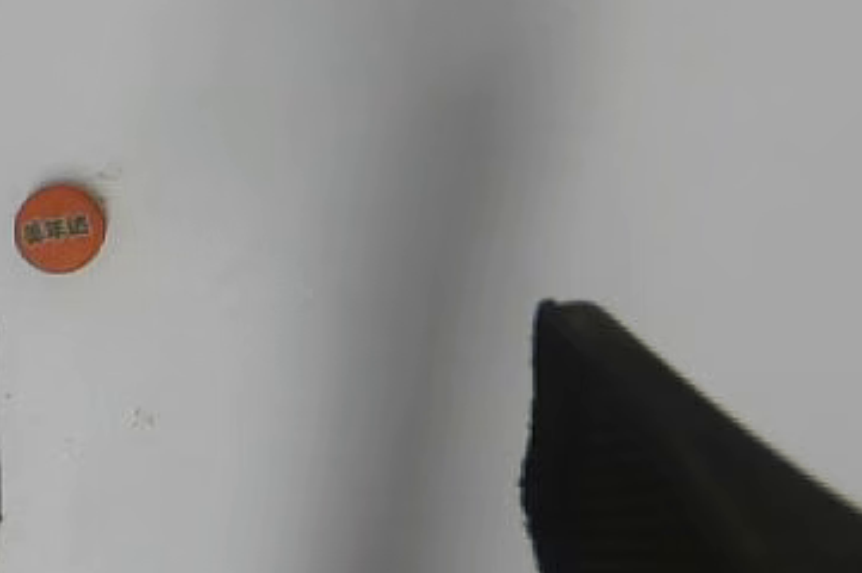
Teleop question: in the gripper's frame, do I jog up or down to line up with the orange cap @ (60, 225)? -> down
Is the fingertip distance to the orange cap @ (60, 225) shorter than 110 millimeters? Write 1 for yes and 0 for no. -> 0
